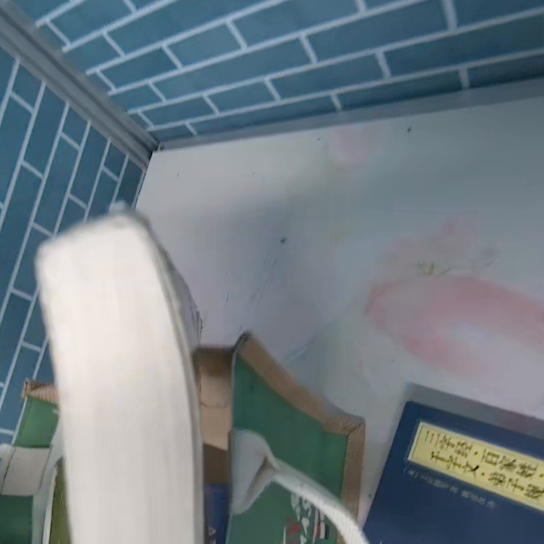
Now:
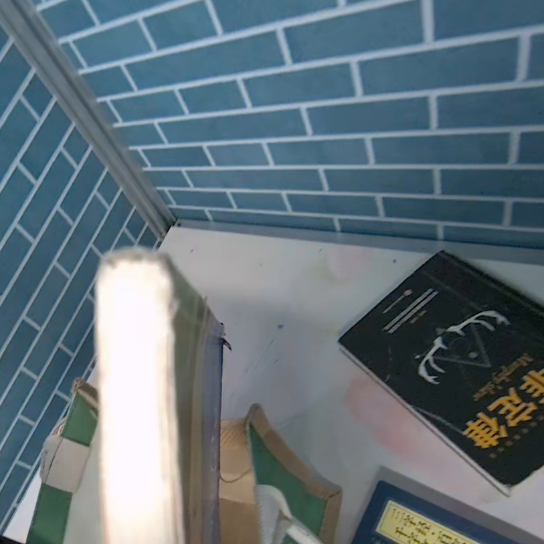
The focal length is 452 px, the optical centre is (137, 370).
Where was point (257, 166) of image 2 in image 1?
[229, 54]
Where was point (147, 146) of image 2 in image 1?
[104, 64]
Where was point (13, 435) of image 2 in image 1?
[29, 413]
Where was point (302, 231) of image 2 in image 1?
[299, 121]
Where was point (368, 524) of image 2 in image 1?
[398, 452]
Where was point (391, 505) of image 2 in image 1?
[424, 427]
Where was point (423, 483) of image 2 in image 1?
[463, 395]
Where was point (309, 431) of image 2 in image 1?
[326, 354]
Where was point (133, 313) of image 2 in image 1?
moved
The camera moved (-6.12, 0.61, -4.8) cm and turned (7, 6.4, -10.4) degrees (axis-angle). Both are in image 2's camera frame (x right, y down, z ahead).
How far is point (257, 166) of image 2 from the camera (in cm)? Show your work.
Same point in image 1: (229, 54)
Lens distortion: small, but non-square pixels can throw off triangulation
Depth ~ 57.4 cm
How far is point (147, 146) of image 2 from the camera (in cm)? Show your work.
Same point in image 1: (104, 64)
Lens distortion: small, but non-square pixels can throw off triangulation
Depth ~ 65.6 cm
